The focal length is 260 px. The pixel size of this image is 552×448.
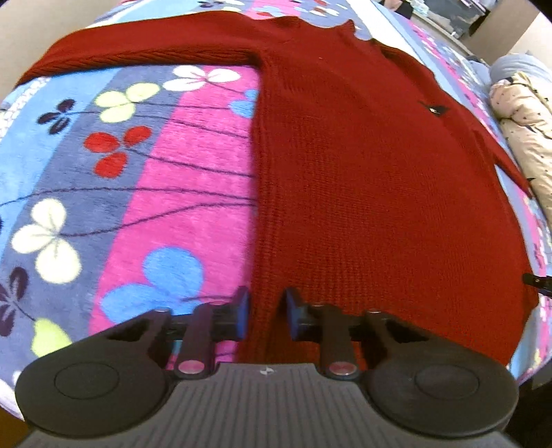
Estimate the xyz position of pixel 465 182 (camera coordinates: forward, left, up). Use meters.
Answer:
(0.288, -0.286, 0.070)

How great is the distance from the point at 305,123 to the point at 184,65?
0.541ft

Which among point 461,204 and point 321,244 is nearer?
point 321,244

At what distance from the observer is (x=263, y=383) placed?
0.055m

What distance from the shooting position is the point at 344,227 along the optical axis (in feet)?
0.648

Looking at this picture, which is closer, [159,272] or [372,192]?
[159,272]

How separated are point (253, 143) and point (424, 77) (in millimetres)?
440

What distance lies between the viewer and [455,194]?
0.875 feet

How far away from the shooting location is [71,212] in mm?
150

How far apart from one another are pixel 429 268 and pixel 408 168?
117 mm

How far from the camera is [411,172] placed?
253 mm

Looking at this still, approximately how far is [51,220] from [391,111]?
0.395 metres

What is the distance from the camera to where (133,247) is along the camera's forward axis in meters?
0.157

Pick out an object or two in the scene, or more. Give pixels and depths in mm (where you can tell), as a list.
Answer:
- fleece blanket (145, 193): 174 mm
- red knitted sweater (362, 179): 224 mm
- cream quilt (524, 117)

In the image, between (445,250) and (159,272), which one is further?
(445,250)

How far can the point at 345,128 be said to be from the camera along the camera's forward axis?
24.7 cm

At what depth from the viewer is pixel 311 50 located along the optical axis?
12.28 inches

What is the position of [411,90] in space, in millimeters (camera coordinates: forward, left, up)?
(362, -258, 254)
